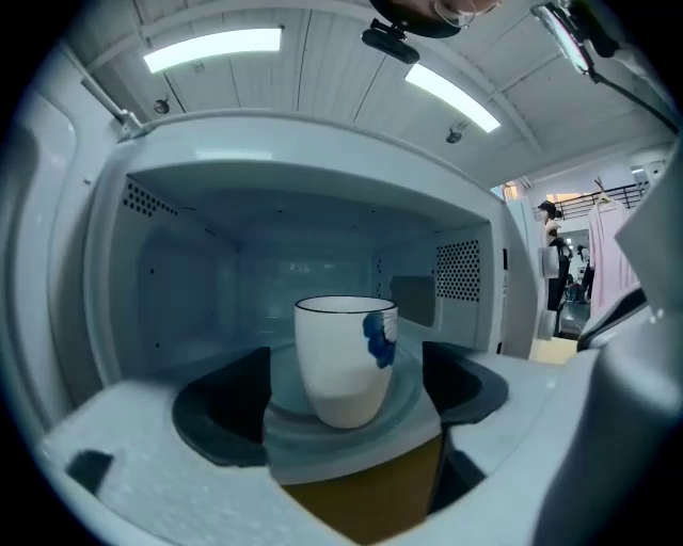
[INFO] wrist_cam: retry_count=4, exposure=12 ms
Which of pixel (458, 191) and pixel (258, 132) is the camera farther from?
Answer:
pixel (458, 191)
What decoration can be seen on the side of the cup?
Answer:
It has a blue flower design on its side.
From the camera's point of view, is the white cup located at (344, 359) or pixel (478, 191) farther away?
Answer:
pixel (478, 191)
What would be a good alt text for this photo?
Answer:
A fisheye view from a gripper of a white cup standing inside an open microwave.
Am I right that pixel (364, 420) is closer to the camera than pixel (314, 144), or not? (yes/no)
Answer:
no
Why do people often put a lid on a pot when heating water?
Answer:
A lid keeps heat and steam in, so the water boils sooner.
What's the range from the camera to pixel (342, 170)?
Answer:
77 mm
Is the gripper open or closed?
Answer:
The gripper is open, with its two dark fingers spread apart.
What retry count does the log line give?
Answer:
4 retries
